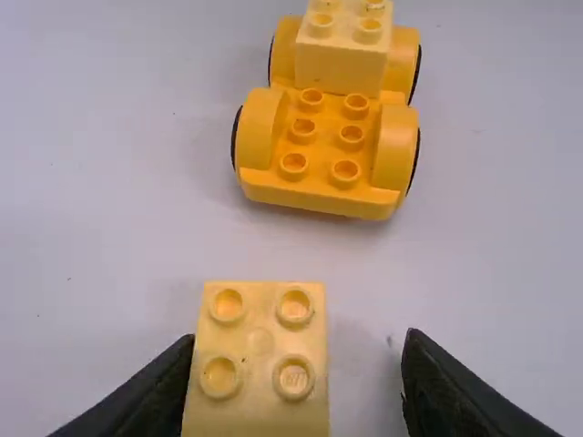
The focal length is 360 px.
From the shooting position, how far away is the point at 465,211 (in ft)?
0.43

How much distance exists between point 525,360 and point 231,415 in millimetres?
86

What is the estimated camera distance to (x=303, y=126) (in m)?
0.12

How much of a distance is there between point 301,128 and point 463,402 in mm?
94

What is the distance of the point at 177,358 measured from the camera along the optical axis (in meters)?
0.08

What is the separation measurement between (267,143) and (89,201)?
0.07 m

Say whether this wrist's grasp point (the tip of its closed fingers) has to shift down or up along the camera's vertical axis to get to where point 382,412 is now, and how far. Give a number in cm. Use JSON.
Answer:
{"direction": "down", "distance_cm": 1.8}

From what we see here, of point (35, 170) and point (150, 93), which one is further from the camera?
point (150, 93)

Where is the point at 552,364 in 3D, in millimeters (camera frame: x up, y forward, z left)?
(-42, 104, -75)

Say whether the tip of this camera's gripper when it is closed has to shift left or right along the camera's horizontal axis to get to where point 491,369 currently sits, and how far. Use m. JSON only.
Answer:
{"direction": "right", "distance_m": 0.056}

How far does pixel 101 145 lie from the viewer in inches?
5.79

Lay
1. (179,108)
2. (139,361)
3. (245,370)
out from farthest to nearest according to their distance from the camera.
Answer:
(179,108) → (139,361) → (245,370)

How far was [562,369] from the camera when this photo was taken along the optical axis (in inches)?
4.07

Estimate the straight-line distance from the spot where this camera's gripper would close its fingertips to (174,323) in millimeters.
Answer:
41

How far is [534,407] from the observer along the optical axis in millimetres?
98

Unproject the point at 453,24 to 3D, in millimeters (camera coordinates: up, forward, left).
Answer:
(113, 200, -88)

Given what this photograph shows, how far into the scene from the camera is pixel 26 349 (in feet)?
0.34

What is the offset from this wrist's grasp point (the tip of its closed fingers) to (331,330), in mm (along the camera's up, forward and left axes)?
(1, 13, -9)

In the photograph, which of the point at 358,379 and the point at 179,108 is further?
the point at 179,108

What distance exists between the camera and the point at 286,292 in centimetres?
9.1

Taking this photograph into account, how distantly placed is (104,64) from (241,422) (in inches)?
7.04

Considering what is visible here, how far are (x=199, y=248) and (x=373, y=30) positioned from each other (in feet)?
0.31

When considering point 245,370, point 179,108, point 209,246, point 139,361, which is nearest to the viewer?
point 245,370

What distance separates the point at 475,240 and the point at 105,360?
12.6cm

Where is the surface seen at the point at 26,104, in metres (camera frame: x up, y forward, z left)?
(0.053, 0.160, 0.124)

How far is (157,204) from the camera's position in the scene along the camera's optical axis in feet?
0.43

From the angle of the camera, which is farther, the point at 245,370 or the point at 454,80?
the point at 454,80
